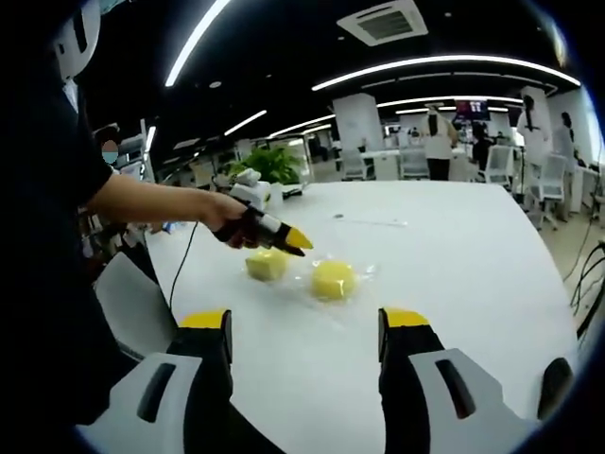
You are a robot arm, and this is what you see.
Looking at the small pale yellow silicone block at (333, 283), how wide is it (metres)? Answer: Something like 0.075 metres.
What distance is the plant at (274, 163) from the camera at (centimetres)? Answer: Close to 92.1 centimetres.
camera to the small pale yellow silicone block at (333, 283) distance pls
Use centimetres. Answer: About 32.2 centimetres from the camera.
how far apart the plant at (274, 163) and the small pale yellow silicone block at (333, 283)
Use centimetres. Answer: roughly 74.0 centimetres
